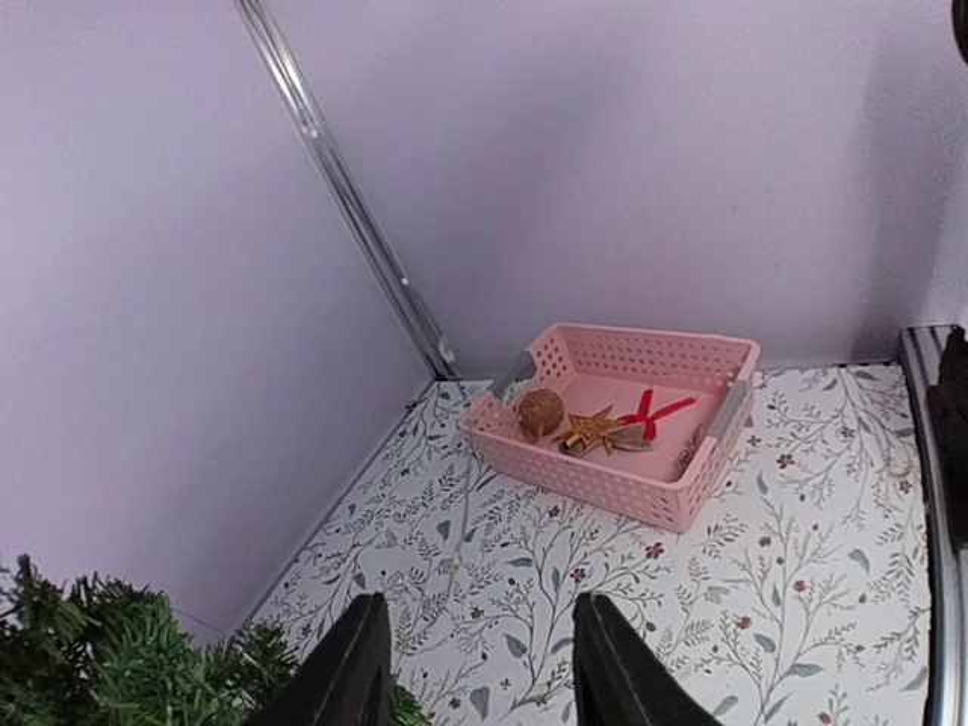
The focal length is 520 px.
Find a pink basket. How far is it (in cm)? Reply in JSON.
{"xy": [596, 366], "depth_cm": 68.2}
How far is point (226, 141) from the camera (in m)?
0.605
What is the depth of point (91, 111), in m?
0.448
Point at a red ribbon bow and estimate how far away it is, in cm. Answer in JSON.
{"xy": [670, 409], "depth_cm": 57.8}
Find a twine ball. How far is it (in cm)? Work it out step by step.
Location: (542, 407)
Endpoints: (519, 424), (561, 401)
Size in pixels = √((561 - 519)² + (424 - 401)²) = 48 px
True size ≈ 6.1 cm
Depth = focal length · true size / size in pixels = 520 · 6.1 / 48 = 66.1 cm
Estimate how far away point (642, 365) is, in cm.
62.4
